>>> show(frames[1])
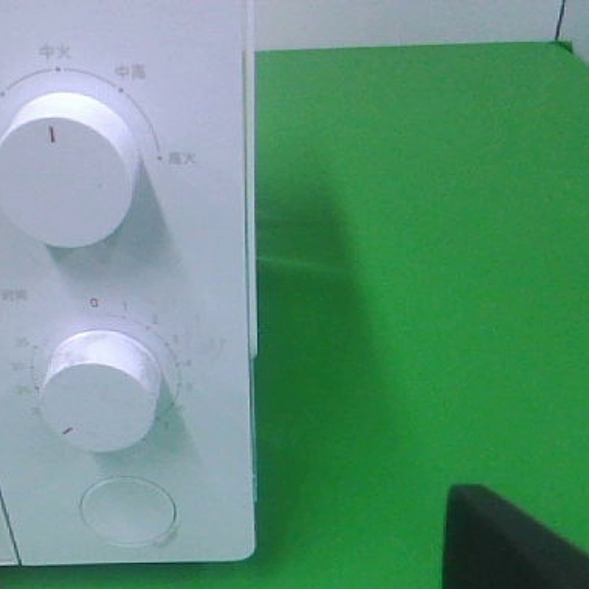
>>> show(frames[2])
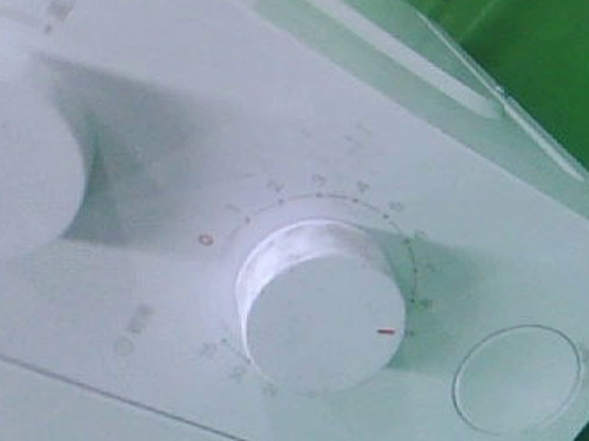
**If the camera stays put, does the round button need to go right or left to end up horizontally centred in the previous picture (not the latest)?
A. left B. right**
B.

